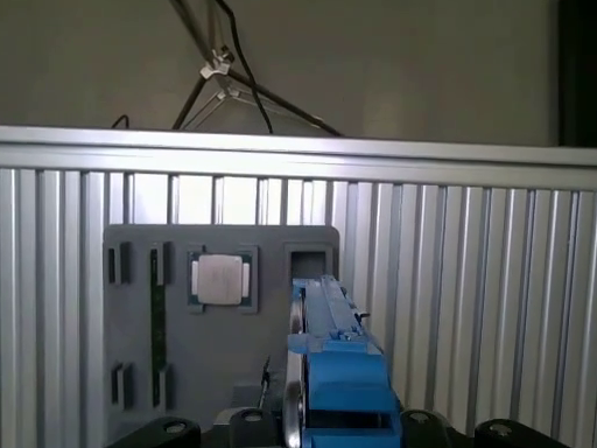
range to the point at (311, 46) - 125cm
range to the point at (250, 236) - 40cm
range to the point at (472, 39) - 127cm
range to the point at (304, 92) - 124cm
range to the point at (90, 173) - 40cm
